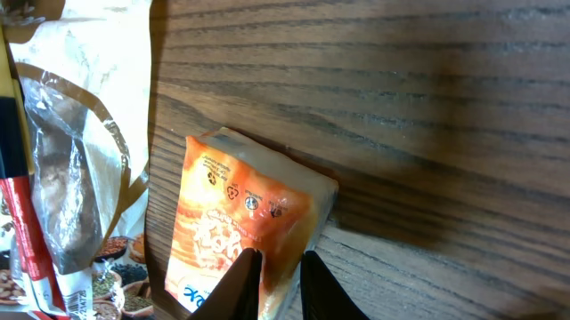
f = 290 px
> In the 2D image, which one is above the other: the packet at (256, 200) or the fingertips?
the packet at (256, 200)
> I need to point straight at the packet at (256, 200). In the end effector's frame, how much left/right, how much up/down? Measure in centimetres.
0.8 centimetres left, 2.0 centimetres up
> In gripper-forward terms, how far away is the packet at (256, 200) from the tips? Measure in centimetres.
~0.7 centimetres
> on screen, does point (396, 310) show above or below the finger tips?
below
